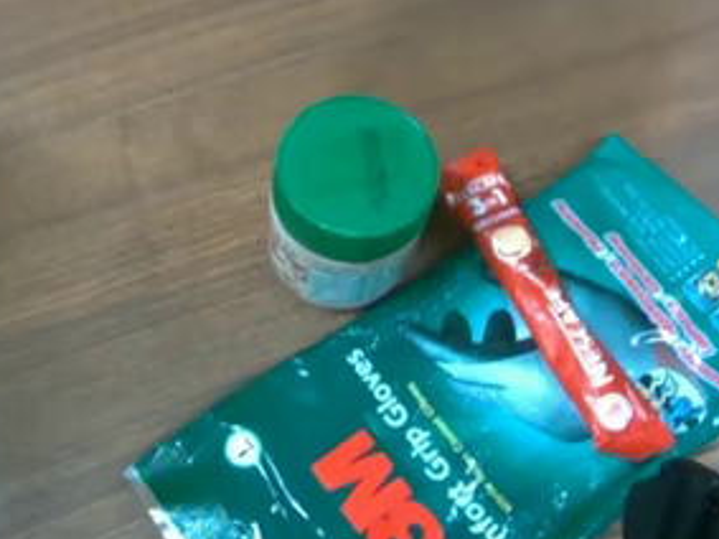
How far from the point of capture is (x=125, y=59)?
1.421ft

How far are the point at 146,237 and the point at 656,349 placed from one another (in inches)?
9.46

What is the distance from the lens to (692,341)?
392mm

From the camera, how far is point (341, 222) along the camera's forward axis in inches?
12.48

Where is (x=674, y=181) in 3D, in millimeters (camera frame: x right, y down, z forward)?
(152, -44, 422)

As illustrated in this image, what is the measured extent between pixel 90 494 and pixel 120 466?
0.055 feet

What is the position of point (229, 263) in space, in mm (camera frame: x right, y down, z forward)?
(-63, -3, 394)

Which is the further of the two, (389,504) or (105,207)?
(105,207)

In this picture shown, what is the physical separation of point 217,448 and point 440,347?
4.23 inches

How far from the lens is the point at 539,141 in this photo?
0.441 metres

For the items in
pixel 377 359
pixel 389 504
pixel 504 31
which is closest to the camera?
pixel 389 504

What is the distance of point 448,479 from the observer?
35.2cm

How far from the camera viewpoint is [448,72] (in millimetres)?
452

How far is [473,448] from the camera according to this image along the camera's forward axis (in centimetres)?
35.9

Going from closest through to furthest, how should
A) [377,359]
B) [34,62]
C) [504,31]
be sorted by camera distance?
[377,359] → [34,62] → [504,31]

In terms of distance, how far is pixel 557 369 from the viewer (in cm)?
37.4

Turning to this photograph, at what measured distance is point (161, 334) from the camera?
0.377 m

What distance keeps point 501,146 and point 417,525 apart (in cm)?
19.8

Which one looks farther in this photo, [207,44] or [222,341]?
[207,44]

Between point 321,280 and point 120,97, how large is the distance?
0.161m

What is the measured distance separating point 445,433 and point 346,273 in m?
0.080

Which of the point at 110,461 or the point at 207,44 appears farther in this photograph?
the point at 207,44

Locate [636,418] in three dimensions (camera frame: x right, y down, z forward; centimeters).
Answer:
(11.4, 6.2, 36.7)
